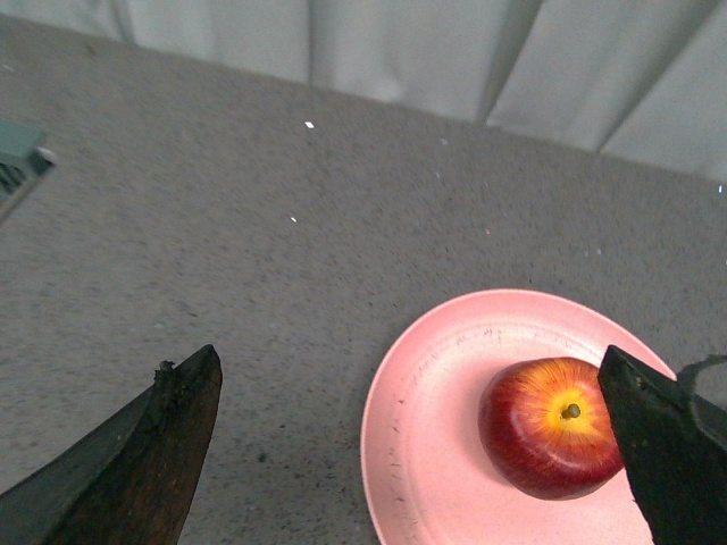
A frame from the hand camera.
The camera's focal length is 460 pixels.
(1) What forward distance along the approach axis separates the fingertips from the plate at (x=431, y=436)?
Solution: 11.8 cm
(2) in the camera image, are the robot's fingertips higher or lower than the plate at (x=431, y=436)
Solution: Higher
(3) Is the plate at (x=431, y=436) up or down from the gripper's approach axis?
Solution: Down
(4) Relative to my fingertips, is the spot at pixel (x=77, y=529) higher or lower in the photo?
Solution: Lower
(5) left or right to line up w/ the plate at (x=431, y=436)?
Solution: Right
